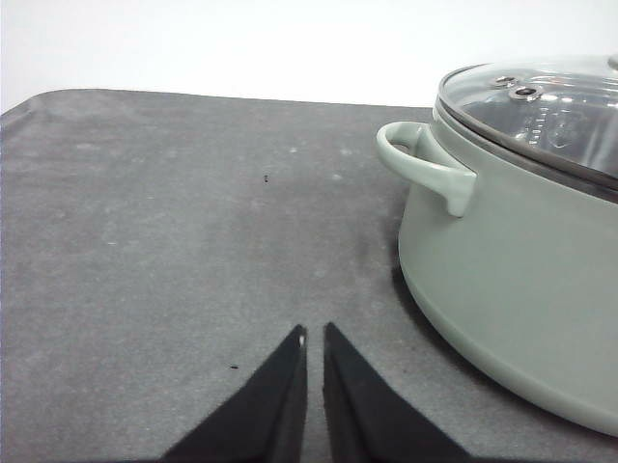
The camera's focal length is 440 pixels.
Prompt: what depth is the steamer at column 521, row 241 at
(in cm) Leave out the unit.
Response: 20.4

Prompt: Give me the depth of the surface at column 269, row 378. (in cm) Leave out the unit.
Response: 9.6

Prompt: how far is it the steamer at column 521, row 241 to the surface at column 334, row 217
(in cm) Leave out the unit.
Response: 22.1

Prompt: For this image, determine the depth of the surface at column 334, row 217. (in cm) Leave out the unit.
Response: 40.9

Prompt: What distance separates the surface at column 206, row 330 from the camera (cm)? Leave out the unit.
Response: 27.9

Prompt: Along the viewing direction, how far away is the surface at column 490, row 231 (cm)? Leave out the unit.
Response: 21.7

